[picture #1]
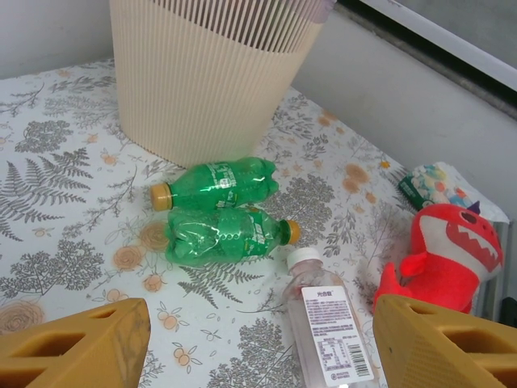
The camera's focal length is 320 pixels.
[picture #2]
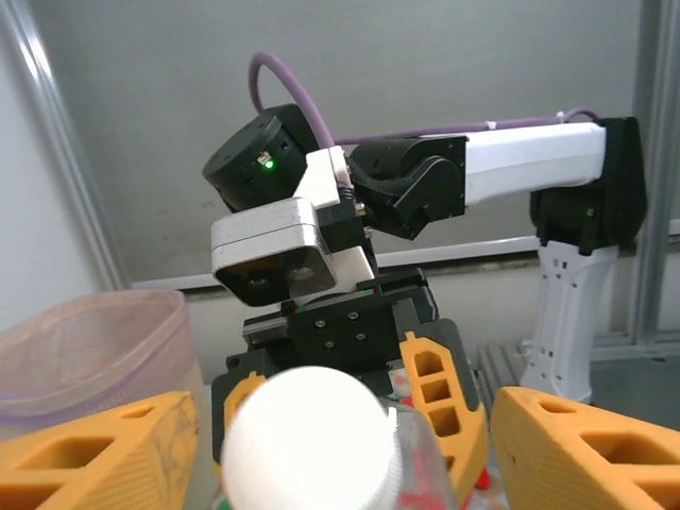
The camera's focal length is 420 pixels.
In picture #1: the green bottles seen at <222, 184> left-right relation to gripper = left
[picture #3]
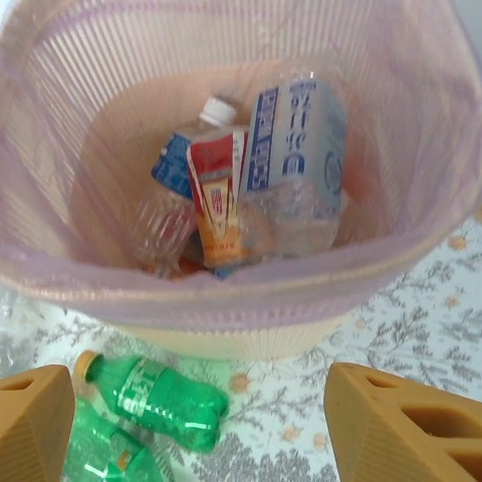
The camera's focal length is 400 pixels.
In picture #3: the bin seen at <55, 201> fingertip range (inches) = 8
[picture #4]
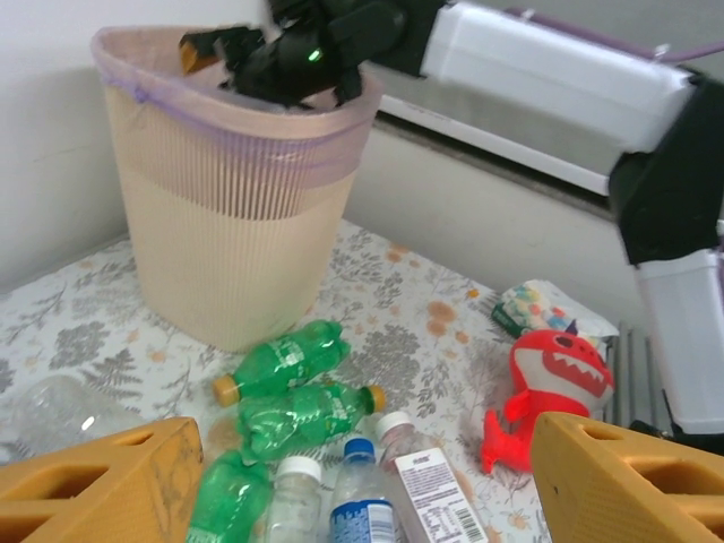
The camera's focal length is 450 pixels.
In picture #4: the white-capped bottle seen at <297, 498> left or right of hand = left
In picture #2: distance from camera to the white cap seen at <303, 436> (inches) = 3
